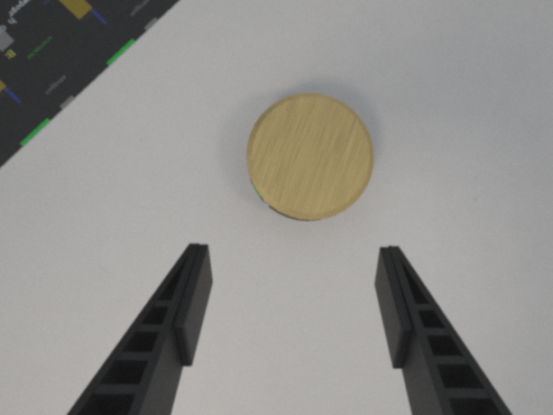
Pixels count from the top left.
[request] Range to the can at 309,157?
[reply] 0.272 m.
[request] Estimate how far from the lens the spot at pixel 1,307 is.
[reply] 0.295 m.
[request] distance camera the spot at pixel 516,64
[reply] 0.316 m.
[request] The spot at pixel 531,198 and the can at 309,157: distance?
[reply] 0.179 m.
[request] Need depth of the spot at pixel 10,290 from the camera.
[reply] 0.296 m.
